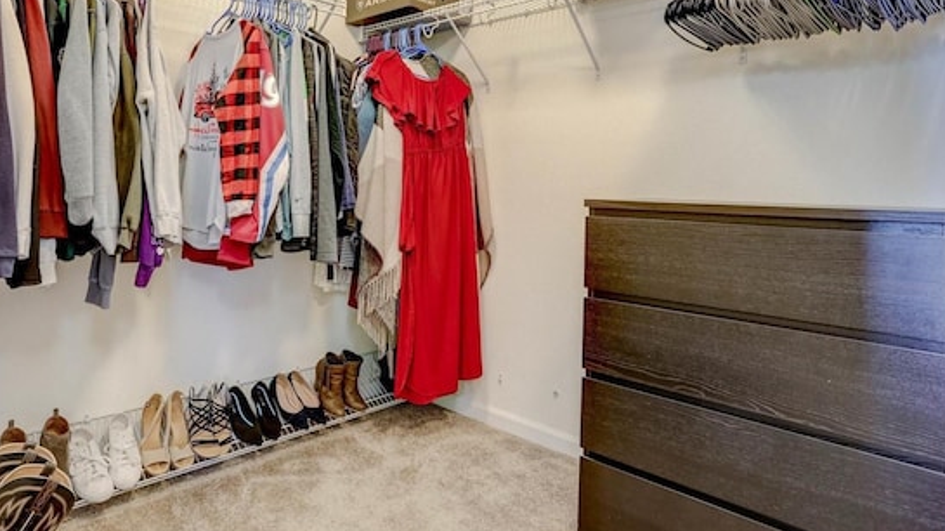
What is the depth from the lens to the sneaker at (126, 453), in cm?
195.7
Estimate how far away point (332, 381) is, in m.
2.594
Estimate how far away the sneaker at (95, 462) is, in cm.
185.4
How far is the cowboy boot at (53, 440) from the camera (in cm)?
182.2
